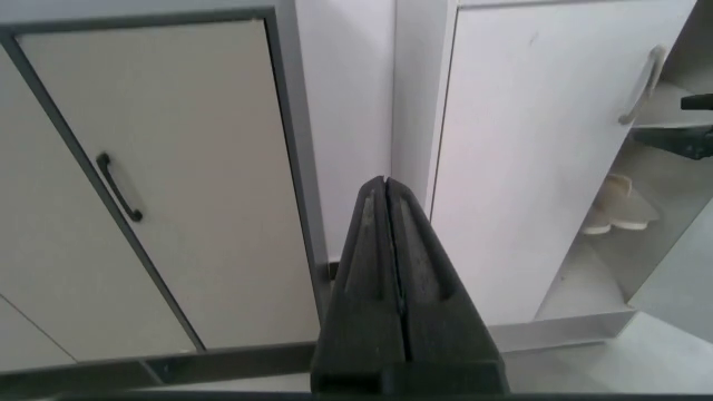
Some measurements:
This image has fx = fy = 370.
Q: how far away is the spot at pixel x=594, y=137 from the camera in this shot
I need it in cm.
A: 46.0cm
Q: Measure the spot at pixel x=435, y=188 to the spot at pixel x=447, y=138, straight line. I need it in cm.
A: 7.6cm
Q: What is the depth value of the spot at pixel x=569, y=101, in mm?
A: 425mm
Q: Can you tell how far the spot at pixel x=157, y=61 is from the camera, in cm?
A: 34.2cm
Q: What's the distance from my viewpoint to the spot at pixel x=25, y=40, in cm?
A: 32.1cm
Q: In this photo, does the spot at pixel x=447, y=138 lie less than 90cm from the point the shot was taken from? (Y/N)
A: Y
